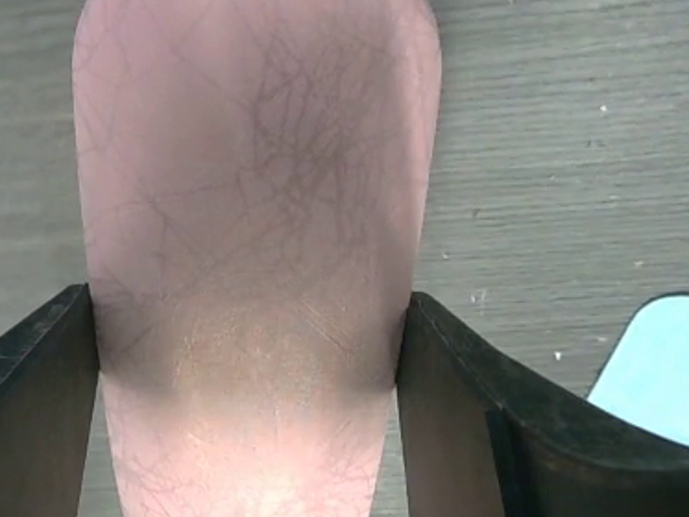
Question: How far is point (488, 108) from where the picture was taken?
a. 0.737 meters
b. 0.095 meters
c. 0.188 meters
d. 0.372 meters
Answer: c

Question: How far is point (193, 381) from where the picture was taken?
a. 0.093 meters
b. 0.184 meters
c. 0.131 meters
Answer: c

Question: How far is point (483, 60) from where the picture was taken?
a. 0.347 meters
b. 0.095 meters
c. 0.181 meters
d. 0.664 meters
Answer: c

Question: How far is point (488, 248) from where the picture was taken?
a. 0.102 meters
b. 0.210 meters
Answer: b

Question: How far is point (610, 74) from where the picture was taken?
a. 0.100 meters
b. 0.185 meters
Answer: b

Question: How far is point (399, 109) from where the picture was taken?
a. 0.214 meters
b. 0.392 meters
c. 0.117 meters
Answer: c

